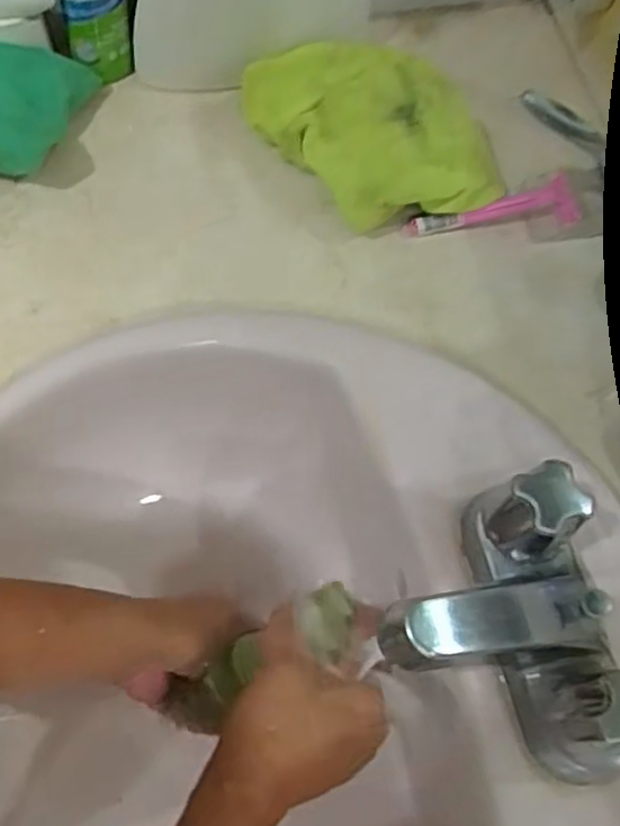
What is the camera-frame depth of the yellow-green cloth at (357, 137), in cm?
54.6
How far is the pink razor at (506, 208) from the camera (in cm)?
53.6
